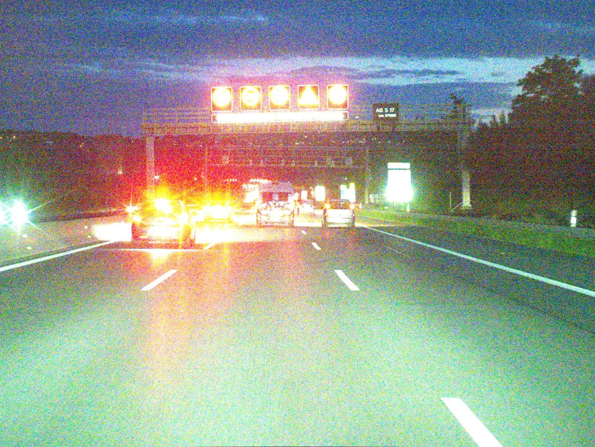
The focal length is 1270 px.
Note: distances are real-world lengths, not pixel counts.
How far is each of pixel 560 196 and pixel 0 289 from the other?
47659 millimetres

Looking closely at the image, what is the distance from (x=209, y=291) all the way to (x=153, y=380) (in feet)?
33.0

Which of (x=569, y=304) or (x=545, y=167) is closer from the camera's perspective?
(x=569, y=304)

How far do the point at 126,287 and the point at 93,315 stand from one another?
5044 millimetres

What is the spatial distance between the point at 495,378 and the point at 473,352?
1881mm

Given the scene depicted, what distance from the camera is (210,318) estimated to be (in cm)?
1595

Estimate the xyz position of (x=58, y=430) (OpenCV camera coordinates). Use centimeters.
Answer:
(-158, 135, 839)

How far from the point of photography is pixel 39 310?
16825 mm

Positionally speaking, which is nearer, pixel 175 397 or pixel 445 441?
pixel 445 441

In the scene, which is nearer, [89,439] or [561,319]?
[89,439]

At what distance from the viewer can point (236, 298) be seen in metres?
18.9

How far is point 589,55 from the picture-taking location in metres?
73.4

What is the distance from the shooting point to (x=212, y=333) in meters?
14.3

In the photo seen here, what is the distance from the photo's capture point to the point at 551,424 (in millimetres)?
8770

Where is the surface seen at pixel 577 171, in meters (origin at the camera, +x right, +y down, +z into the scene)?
(13.41, -2.48, 61.17)

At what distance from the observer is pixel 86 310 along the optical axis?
55.5 ft

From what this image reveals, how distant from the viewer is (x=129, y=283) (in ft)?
73.3

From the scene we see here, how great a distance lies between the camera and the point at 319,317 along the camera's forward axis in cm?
1618

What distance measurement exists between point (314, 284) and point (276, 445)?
14.7 meters

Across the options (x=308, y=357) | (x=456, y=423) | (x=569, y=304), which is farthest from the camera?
(x=569, y=304)

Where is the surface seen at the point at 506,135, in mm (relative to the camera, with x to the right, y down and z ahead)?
(12932, -5428, 78923)

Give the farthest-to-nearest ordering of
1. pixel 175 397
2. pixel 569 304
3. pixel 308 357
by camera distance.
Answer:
pixel 569 304
pixel 308 357
pixel 175 397

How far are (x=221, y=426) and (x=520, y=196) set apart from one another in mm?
70782
